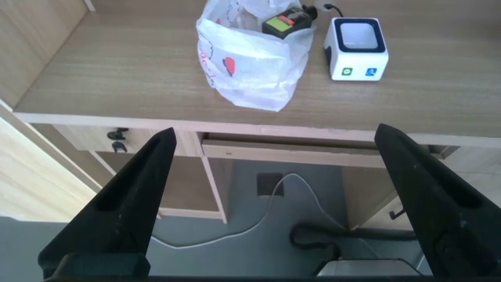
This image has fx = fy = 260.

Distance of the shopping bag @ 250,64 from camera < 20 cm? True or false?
False
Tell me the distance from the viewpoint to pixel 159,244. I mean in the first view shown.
99.3 cm
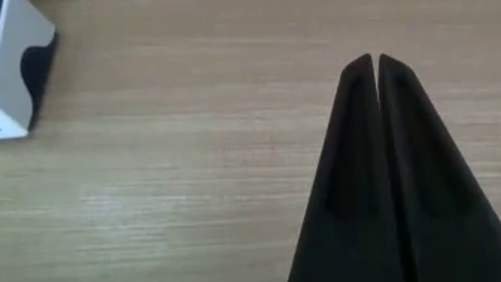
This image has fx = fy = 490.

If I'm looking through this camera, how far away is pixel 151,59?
42.1 cm
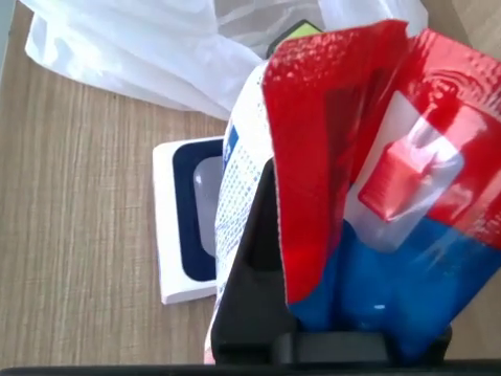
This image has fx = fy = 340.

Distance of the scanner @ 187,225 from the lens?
22.0 cm
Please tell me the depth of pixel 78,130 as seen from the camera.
25.8 cm
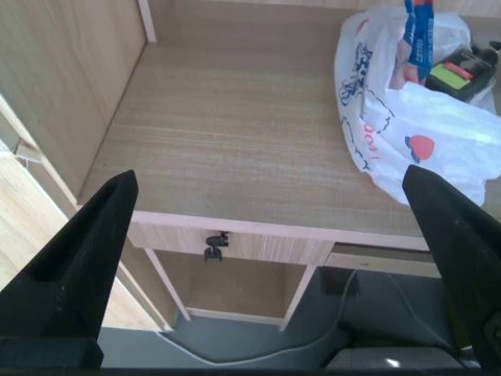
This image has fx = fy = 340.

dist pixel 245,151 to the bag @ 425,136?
20.2 cm
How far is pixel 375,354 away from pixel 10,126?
99.8 cm
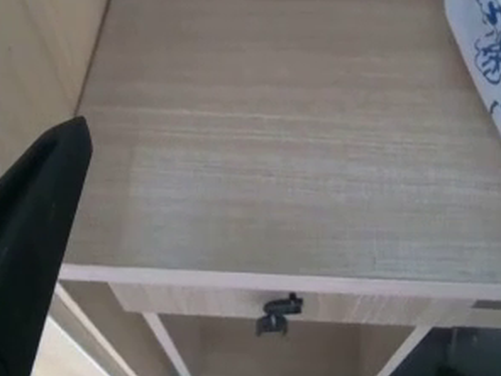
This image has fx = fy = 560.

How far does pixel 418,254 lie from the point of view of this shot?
36.8 cm
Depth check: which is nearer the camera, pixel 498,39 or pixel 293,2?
Pixel 498,39
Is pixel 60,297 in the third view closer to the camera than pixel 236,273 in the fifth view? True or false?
True
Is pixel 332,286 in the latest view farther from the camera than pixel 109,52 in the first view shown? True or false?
False
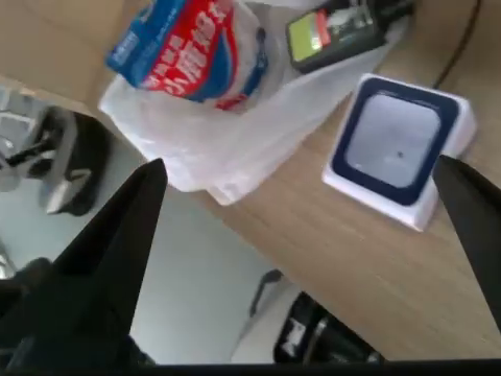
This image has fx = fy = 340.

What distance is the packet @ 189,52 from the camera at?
38.1 cm
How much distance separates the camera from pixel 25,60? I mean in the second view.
41.4 cm
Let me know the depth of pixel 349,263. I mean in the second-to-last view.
36.4 cm
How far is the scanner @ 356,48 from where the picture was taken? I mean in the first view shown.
45.4 cm
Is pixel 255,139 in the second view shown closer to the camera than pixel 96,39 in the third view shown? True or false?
False
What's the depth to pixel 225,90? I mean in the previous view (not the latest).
43.7 cm
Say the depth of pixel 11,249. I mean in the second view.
37.4 cm
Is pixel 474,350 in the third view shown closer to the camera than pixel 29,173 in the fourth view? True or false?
True
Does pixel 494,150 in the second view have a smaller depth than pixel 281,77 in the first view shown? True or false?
True
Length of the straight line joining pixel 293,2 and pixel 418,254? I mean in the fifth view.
25.0 cm
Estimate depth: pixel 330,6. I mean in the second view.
40.9 cm
